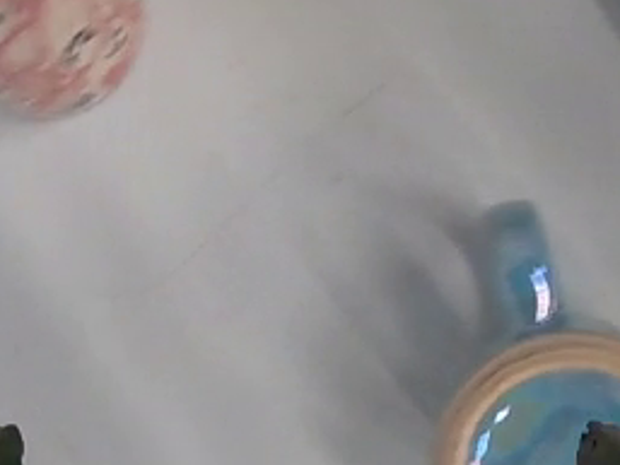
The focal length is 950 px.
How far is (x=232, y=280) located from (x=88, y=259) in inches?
2.67

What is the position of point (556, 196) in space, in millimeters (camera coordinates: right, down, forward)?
(98, -14, 378)

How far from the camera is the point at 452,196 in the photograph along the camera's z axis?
0.387 m

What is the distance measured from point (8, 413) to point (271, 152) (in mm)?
170

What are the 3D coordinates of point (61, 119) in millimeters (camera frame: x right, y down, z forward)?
(-110, -49, 425)

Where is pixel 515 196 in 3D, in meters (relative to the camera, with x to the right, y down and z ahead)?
(0.082, -0.014, 0.382)

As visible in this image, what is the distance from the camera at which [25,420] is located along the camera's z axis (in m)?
0.425

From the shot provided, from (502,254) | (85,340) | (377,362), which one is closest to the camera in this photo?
(502,254)

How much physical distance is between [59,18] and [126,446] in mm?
184

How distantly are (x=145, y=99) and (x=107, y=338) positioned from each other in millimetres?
106

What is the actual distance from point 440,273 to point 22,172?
193 millimetres

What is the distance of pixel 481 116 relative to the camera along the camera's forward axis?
0.386m

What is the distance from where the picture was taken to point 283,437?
1.307 feet

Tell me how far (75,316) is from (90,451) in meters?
0.061

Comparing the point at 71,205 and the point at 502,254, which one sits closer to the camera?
the point at 502,254

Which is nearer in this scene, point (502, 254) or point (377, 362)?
point (502, 254)

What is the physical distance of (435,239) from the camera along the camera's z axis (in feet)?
1.273

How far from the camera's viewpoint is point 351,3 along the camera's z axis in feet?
1.311

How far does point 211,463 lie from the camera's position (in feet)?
1.328

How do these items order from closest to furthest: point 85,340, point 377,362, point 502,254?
1. point 502,254
2. point 377,362
3. point 85,340

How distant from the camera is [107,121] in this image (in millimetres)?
421

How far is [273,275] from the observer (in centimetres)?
40.2
